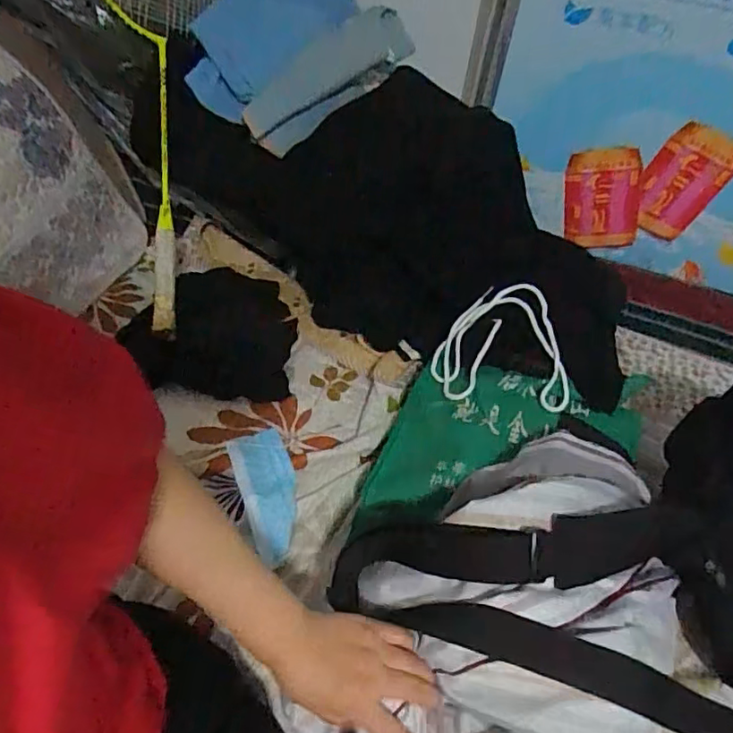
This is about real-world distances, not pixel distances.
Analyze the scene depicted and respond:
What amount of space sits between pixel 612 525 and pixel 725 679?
0.190m

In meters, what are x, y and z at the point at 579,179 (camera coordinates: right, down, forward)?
(0.431, -0.378, 1.155)

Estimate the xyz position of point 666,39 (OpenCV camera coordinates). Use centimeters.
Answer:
(50.6, -55.1, 97.0)

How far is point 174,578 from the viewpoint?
1.319ft

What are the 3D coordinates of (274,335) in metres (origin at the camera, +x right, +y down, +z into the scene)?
(-0.144, -0.048, 0.881)

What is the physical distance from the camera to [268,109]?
0.830 metres

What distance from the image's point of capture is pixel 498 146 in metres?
0.879

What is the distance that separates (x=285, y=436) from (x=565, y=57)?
0.872 m

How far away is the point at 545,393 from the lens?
27.52 inches

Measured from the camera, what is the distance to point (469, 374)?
715 millimetres

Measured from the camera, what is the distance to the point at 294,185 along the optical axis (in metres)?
0.919

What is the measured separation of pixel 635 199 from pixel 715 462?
71.0 cm

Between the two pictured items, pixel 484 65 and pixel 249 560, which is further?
pixel 484 65

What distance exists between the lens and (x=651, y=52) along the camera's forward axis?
0.995 metres

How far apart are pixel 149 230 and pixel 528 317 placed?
70.8cm

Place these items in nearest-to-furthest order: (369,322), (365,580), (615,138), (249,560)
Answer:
(249,560), (365,580), (369,322), (615,138)

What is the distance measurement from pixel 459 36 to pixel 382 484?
0.720 meters

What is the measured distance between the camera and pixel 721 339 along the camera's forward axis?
968mm

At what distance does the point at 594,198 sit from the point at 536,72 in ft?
0.888

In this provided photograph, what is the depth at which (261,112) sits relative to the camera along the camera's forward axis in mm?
832

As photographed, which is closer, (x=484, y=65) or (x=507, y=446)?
(x=507, y=446)

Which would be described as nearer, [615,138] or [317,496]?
[317,496]

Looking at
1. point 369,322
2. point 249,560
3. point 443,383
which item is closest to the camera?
point 249,560
